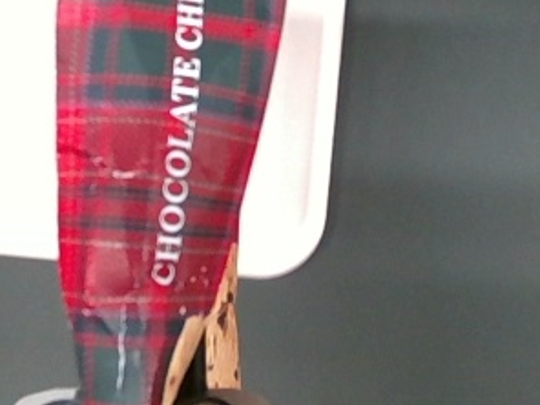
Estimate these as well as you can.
[request] What depth would a depth sensor at the camera report for the surface at x=367, y=349?
[A] 8.6 in
[B] 16.1 in
[reply] B
[request] how far between the surface at x=186, y=42 and the surface at x=19, y=353
[A] 5.5 in
[B] 8.4 in
[C] 3.6 in
[D] 12.9 in
[reply] D
[request] What is the depth value of the surface at x=19, y=353?
[A] 4.3 in
[B] 10.1 in
[C] 15.3 in
[D] 6.6 in
[reply] C
[request] Figure out the depth difference between the surface at x=358, y=197 and the closer red cookie box at pixel x=183, y=4
[A] 6.1 in
[B] 11.5 in
[C] 1.7 in
[D] 3.2 in
[reply] B
[request] Please tell me the depth of the surface at x=294, y=358 as seen from the camera.
[A] 15.9 in
[B] 33.8 in
[C] 7.5 in
[reply] A
[request] the surface at x=81, y=340 further than 8 in from cam
[A] No
[B] Yes
[reply] A
[request] Is the surface at x=336, y=135 less than 6 in out from the lens?
[A] No
[B] Yes
[reply] A
[request] What's the camera's distance to the surface at x=186, y=42?
[A] 2.2 in
[B] 4.2 in
[C] 8.3 in
[D] 1.1 in
[reply] B
